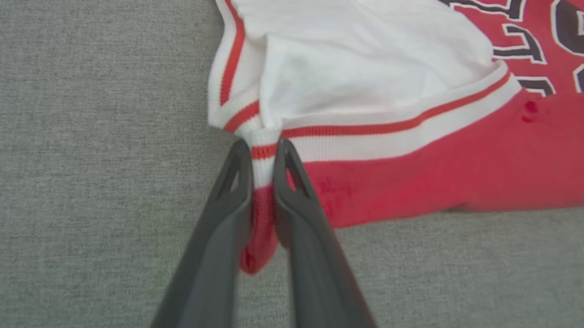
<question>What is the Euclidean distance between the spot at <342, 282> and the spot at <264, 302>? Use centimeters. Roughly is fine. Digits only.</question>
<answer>9</answer>
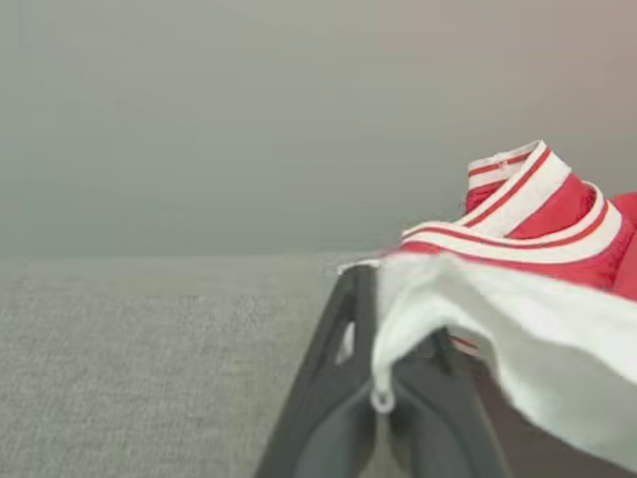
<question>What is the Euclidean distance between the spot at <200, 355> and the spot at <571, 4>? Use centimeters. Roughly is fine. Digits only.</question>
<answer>35</answer>
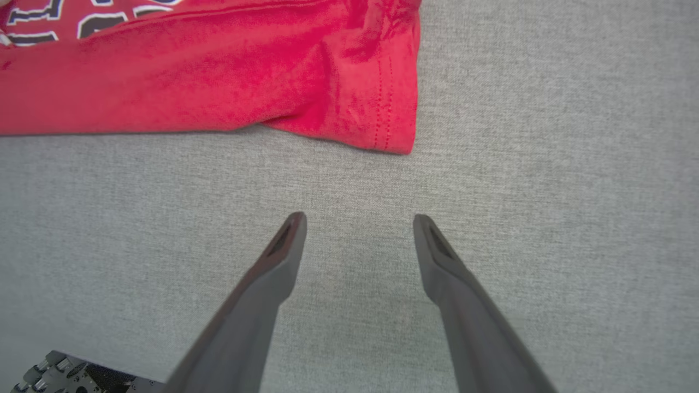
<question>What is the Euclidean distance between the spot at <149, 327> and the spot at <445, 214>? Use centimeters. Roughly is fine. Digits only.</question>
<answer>19</answer>
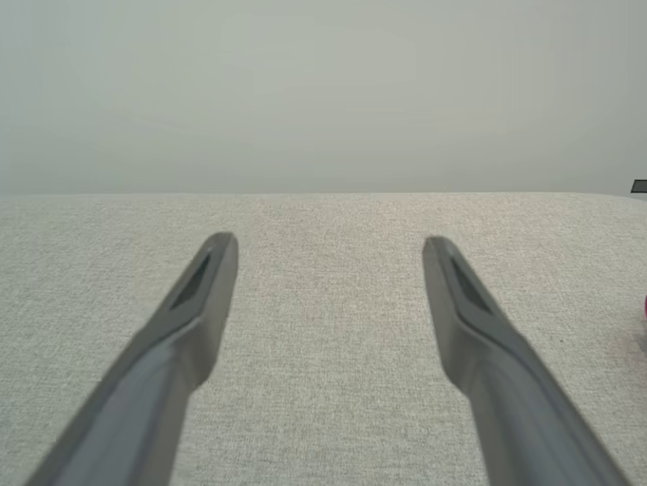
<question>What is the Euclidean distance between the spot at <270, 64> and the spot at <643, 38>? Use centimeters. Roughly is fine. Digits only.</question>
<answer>45</answer>
